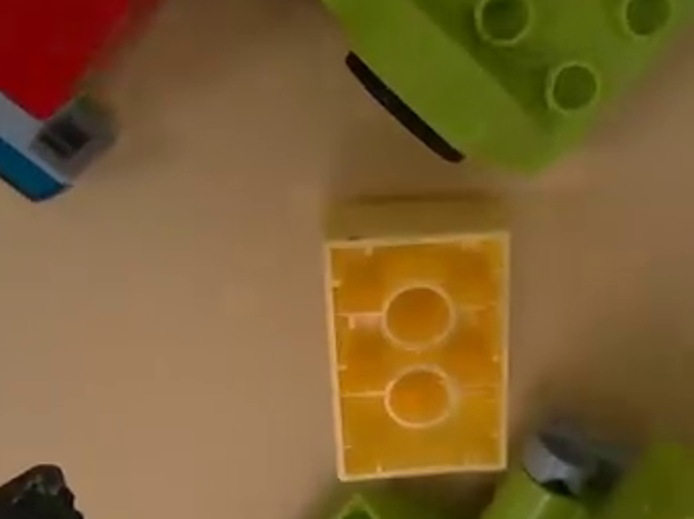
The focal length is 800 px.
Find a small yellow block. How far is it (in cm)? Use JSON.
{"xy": [422, 361], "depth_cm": 14.7}
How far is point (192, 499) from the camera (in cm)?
17.9
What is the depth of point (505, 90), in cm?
12.8
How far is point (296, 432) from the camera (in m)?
0.17
